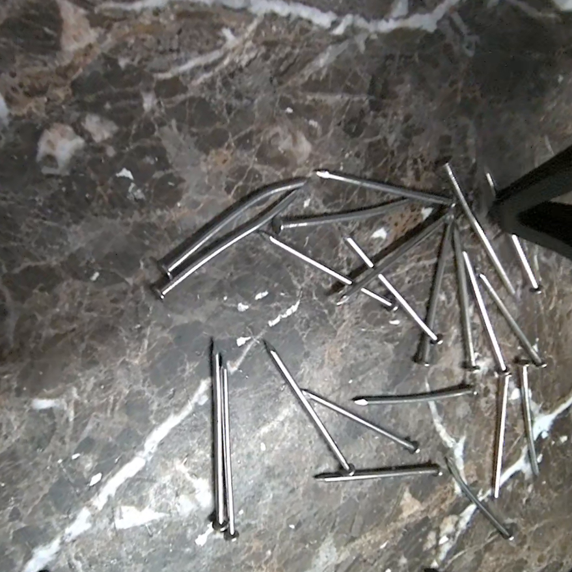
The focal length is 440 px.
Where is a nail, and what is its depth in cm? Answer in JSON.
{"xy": [269, 347], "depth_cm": 18.7}
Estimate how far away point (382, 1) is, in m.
0.185
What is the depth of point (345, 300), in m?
0.193
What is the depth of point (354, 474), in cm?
21.1
